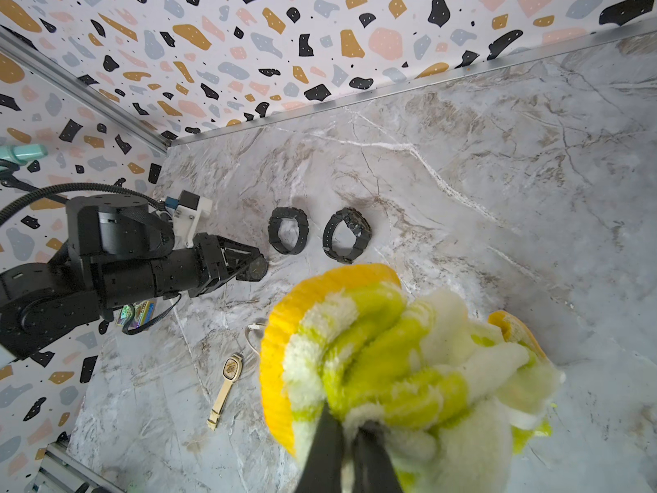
> Find the distance between the point at <113, 131> and the camera. Roughly is fine. Don't use digits.
thirty inches
> How far away from the viewer does the point at <618, 39> sit? Roughly is fine. Don't use digits.
fourteen inches
> Q: distance between the point at <97, 466> and the point at <366, 339>? Roughly is fine. Don't use digits.
thirty inches
> Is the point at <656, 450> located more distant from the camera compared to the point at <246, 199>? Return a boolean.
false
> which is nearer, the point at <368, 412> or the point at <97, 466>
the point at <368, 412>
> camera to the point at <366, 339> distance pls
Roughly is fine. Don't use digits.
three inches
